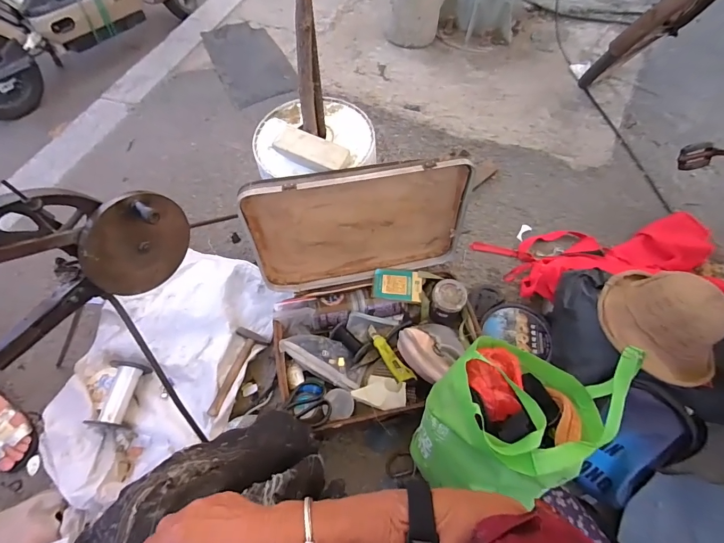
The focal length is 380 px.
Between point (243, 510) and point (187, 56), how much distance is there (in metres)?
1.979

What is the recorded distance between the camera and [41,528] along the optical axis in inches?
31.45

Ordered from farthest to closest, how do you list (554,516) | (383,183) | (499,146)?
(499,146) > (383,183) > (554,516)

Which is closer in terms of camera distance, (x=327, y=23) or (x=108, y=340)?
(x=108, y=340)

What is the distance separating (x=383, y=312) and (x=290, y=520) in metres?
0.634

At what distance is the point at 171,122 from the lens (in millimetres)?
1476

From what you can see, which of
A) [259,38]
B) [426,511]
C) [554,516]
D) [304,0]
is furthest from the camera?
[259,38]

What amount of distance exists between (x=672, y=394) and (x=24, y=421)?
1425 mm

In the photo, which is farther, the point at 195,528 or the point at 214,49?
the point at 214,49

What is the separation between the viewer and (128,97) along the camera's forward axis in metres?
1.596

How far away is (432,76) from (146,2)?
5.274 feet

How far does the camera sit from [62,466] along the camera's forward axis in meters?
0.842

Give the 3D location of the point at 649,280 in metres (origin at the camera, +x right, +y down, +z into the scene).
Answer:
(0.591, 0.018, 0.780)

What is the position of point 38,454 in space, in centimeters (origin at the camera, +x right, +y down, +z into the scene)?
(-76.5, 43.4, 89.6)

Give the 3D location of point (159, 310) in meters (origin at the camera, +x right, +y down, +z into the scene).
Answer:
(-0.518, 0.099, 0.968)

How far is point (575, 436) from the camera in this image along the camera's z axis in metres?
0.648

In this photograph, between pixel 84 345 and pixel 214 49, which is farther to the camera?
pixel 214 49

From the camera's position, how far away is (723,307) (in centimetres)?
67.9

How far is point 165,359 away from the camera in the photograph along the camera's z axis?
0.927m

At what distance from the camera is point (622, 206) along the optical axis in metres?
1.198

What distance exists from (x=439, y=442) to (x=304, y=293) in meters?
0.492

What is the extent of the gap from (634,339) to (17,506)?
133.8 cm

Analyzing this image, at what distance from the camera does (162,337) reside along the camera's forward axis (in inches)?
37.26
